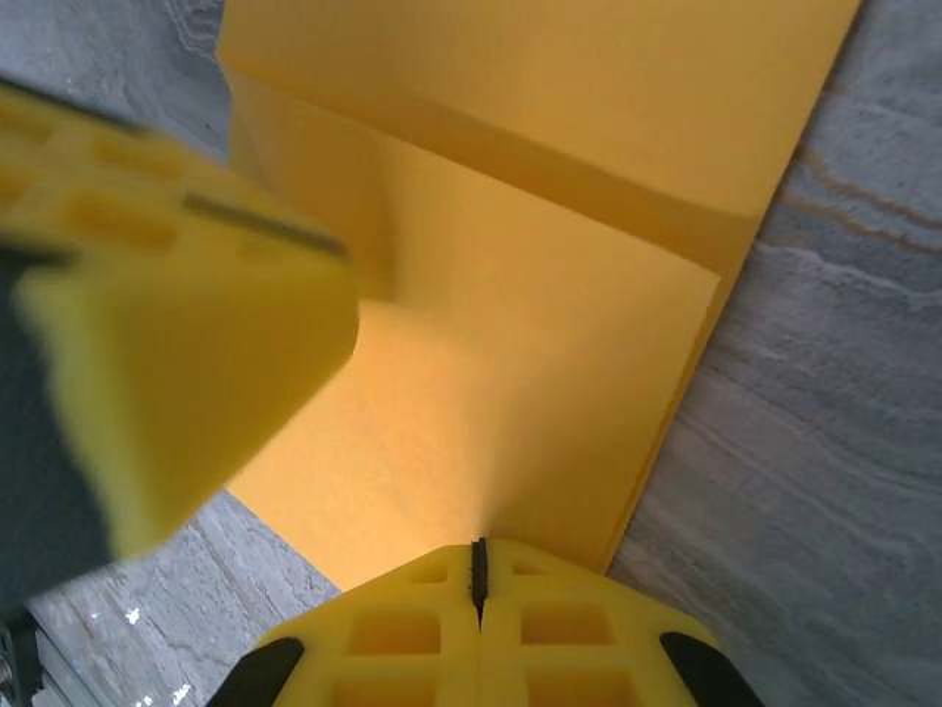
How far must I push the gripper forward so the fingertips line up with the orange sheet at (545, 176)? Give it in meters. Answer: 0.007 m
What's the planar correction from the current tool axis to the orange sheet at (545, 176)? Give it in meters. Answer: right 0.008 m / up 0.061 m
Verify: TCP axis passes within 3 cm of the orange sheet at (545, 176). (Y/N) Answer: N
